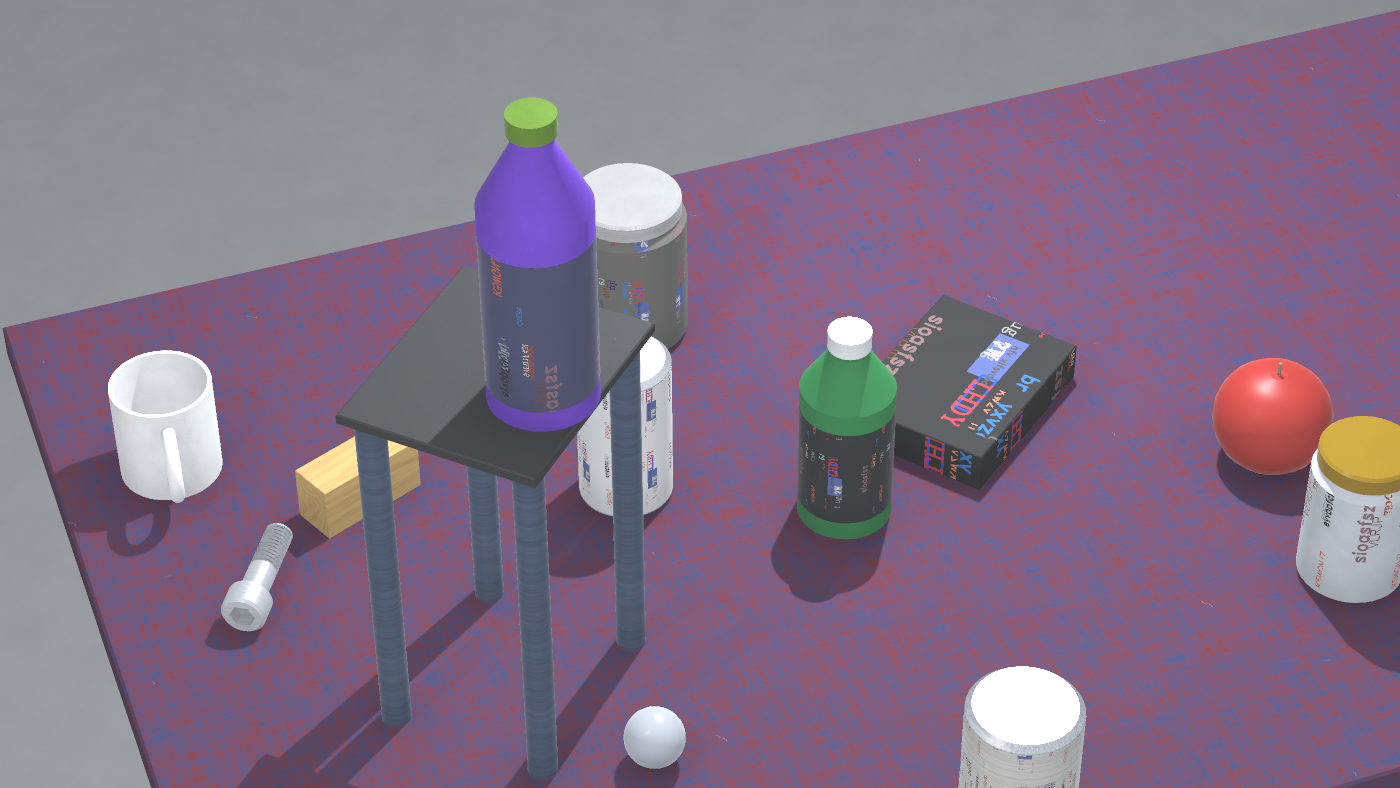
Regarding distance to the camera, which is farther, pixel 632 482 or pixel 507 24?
pixel 507 24

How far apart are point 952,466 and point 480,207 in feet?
1.820

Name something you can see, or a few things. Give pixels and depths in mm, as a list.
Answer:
- bottle (846, 436): 2202 mm
- jar (642, 246): 2339 mm

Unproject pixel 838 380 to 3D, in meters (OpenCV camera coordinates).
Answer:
(0.093, -0.009, 2.189)

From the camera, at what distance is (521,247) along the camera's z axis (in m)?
1.853

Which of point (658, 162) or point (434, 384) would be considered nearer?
point (434, 384)

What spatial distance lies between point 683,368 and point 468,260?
209 millimetres

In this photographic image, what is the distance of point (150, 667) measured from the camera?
85.53 inches

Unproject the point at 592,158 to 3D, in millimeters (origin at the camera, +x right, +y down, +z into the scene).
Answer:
(-125, -274, 3805)

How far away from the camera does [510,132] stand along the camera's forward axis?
1830 millimetres

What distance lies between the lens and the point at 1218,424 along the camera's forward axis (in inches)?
90.18

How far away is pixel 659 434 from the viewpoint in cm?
223.9

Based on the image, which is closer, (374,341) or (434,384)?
(434,384)

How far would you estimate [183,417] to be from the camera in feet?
7.394

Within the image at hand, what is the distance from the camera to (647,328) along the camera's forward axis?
6.614 feet

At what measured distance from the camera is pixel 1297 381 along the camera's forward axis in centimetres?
227.3

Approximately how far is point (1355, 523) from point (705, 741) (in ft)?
1.487

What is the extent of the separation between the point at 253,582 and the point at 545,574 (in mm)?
292
